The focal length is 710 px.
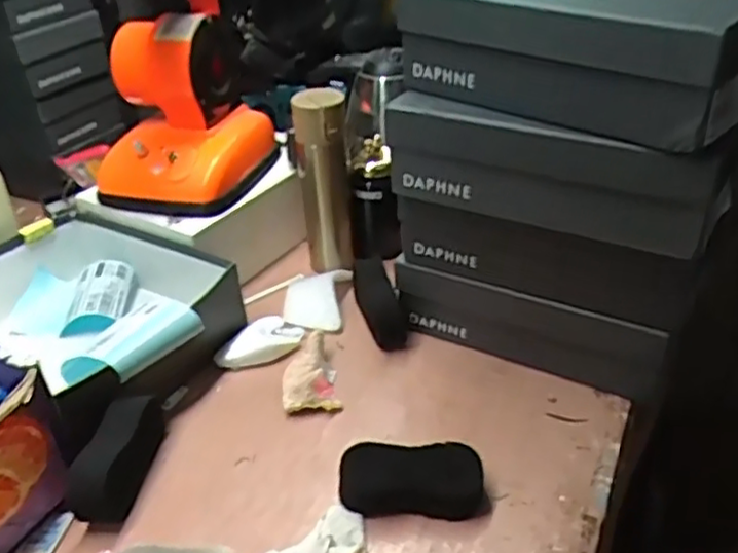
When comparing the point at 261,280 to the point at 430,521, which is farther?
the point at 261,280

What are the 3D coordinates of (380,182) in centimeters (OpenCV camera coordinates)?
(1.5, -11.7, 88.1)

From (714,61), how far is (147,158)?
633 mm

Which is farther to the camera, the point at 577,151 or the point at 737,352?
the point at 737,352

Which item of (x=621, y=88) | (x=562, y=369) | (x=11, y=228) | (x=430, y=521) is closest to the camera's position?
(x=621, y=88)

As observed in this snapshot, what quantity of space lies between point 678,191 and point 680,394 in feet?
1.989

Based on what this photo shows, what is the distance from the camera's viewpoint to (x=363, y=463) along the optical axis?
637 millimetres

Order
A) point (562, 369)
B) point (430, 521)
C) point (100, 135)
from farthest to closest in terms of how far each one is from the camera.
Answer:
point (100, 135), point (562, 369), point (430, 521)

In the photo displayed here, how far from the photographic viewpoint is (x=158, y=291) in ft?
3.000

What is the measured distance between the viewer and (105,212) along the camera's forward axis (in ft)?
2.933

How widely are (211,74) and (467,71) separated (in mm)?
383

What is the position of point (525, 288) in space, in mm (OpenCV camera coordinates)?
(156, 12, 709)

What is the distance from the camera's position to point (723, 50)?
0.519 meters

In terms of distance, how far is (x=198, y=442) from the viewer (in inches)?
27.27

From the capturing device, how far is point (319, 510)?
641mm

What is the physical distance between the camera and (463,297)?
0.761 meters

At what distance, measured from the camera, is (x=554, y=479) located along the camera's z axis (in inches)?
25.11

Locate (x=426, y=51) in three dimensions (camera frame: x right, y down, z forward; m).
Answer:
(0.052, -0.204, 0.645)

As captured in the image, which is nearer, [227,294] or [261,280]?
[227,294]

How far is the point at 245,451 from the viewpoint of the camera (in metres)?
0.692

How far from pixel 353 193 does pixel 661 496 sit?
0.719 m

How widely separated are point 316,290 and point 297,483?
243 millimetres

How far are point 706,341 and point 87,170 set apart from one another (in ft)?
3.006
